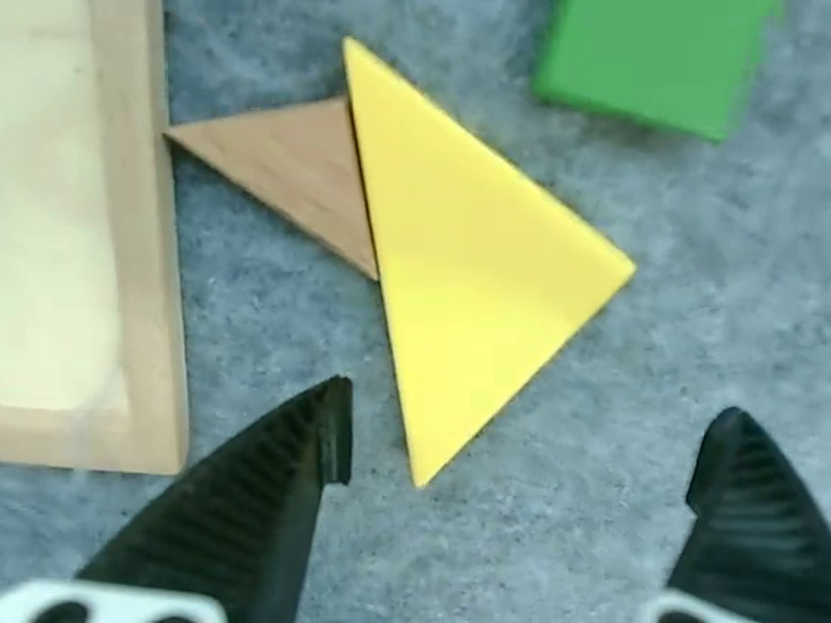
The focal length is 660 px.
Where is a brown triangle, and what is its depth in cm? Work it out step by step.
Location: (289, 171)
Edge pixels: (269, 206), (344, 98)
Size in the image = √((344 - 269)² + (206 - 98)²) = 131 px
Real size ≈ 2.5 cm
Depth = focal length · real size / size in the image = 660 · 2.5 / 131 = 12.6 cm
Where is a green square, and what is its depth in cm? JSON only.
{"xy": [663, 18], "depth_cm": 11.0}
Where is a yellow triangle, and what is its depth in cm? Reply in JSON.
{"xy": [472, 275], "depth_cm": 13.1}
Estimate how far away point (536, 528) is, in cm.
16.3
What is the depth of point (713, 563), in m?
0.080
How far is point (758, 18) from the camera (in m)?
0.110
